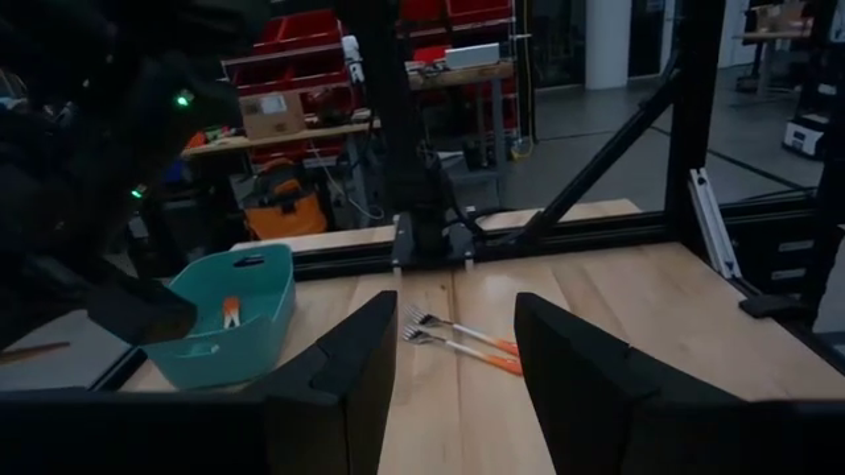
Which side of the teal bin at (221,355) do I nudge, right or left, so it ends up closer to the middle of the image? left
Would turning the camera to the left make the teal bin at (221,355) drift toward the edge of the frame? no
